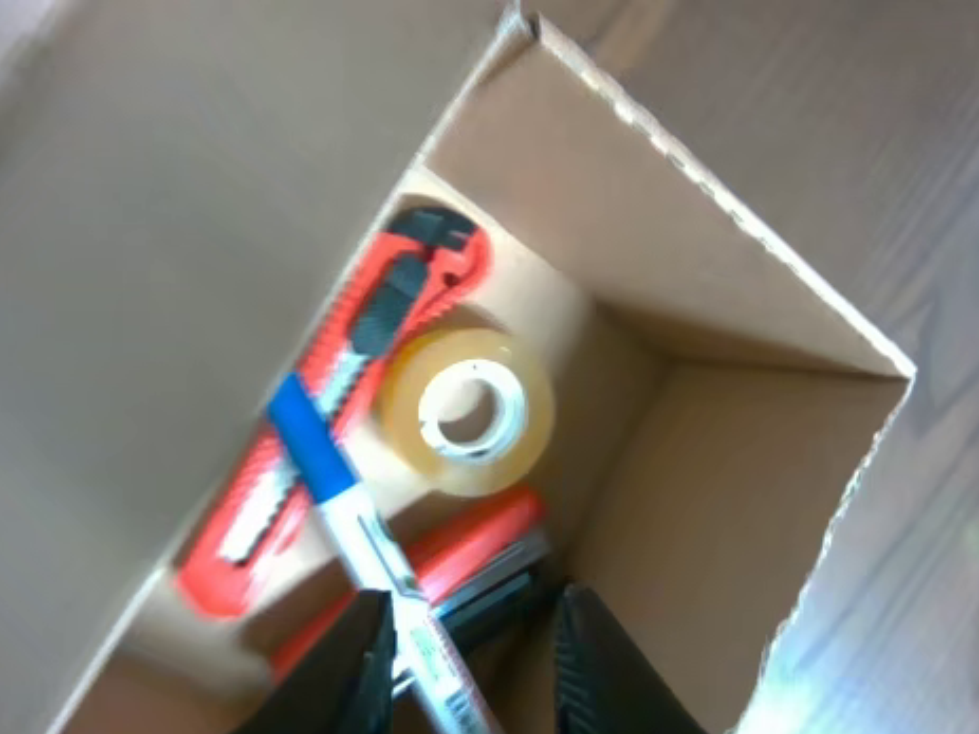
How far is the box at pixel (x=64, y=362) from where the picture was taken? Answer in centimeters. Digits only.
13.9
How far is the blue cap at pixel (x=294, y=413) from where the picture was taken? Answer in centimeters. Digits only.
19.8
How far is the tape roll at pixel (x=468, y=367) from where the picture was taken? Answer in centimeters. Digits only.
22.3
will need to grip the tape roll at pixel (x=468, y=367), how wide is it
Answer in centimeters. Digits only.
5.8
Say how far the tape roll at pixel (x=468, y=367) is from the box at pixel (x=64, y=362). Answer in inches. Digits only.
4.6
